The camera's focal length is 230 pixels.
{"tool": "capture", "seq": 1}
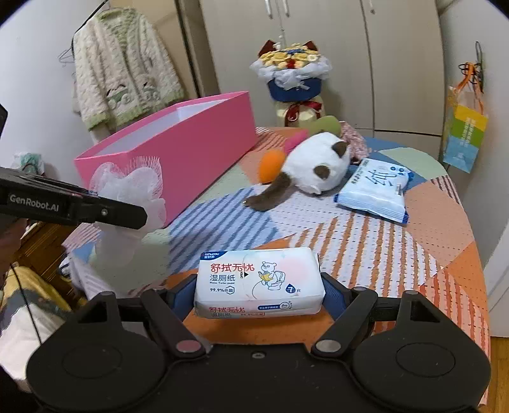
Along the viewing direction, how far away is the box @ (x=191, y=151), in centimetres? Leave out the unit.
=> 30.2
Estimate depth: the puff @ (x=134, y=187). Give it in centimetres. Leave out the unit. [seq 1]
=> 16.4
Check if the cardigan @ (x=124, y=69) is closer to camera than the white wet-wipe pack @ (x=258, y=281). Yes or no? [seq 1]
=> No
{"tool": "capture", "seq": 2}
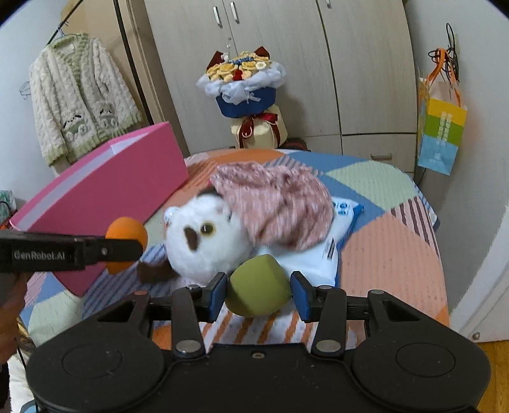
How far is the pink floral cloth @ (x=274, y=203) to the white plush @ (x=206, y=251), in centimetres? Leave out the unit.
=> 6.1
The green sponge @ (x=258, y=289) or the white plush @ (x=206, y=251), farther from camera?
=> white plush
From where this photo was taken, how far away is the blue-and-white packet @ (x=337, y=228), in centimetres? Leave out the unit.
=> 20.1
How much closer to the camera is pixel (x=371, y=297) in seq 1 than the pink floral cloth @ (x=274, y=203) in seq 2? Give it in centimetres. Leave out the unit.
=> 8.5
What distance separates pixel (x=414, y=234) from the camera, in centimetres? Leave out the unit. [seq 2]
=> 20.4
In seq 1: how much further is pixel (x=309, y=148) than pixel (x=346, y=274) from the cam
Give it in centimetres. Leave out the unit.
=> 7.2
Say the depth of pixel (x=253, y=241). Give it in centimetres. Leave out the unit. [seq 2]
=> 17.4
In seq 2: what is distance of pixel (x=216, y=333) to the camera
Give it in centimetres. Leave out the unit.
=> 16.7
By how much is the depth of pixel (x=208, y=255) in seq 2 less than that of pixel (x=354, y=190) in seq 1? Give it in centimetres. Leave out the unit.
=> 7.0
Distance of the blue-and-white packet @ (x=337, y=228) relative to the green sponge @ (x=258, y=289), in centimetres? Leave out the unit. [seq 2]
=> 10.7
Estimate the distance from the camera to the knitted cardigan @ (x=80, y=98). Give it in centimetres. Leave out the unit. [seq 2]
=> 74.4
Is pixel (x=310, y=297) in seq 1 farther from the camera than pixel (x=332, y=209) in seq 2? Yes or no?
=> No
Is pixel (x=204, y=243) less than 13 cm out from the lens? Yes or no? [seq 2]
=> No
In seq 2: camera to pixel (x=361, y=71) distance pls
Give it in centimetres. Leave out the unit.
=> 69.7
